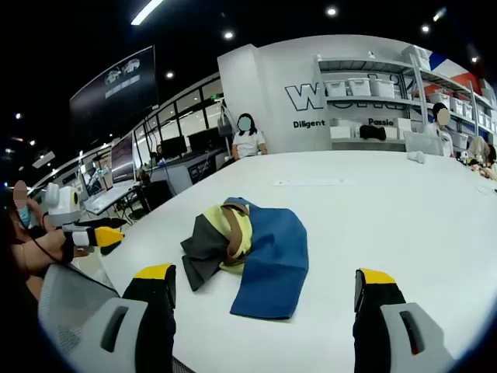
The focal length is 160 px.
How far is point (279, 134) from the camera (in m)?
2.655
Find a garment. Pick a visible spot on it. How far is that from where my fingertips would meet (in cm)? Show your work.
Where the fingertips would meet: pixel (271, 262), depth ≈ 12.8 cm
Garment: pixel (247, 143), depth ≈ 228.7 cm
Ahead = object depth - fingertip depth = 228.7 - 12.8 = 215.9 cm
Right of the fingertips ≈ -16.6 cm
Down from the fingertips ≈ -80.9 cm
Total distance = √(ahead² + right² + down²) = √(215.9² + (-16.6)² + (-80.9)²) = 231.2 cm
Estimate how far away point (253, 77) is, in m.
2.151
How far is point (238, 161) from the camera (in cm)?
117.6
